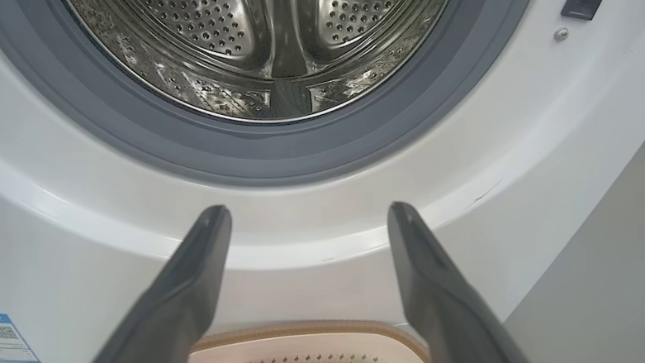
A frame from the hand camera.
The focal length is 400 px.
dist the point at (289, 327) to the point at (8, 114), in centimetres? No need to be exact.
about 30 centimetres

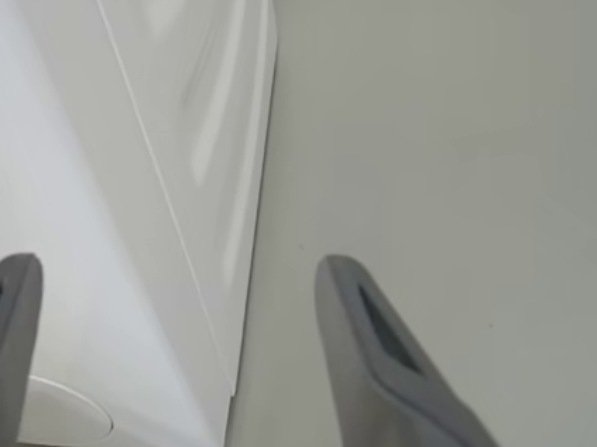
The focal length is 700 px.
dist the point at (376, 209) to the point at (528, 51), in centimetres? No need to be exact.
about 23 centimetres

